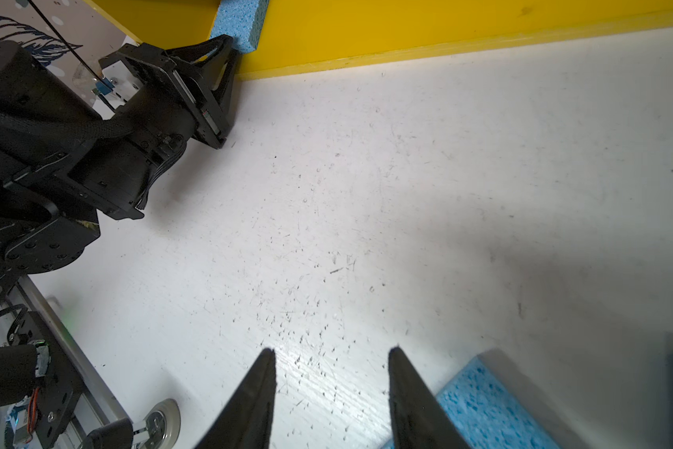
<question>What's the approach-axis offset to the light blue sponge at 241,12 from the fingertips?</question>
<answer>32.5 cm.</answer>
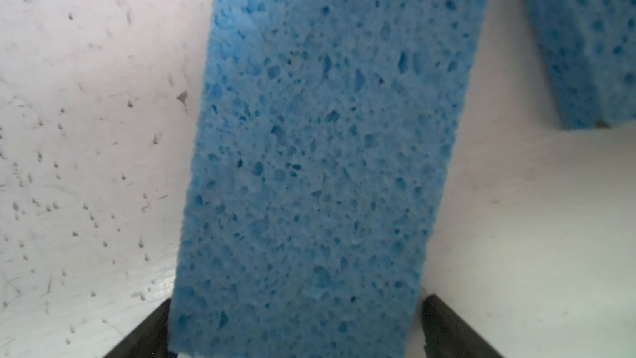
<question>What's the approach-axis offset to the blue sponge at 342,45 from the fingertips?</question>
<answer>1.7 cm.</answer>
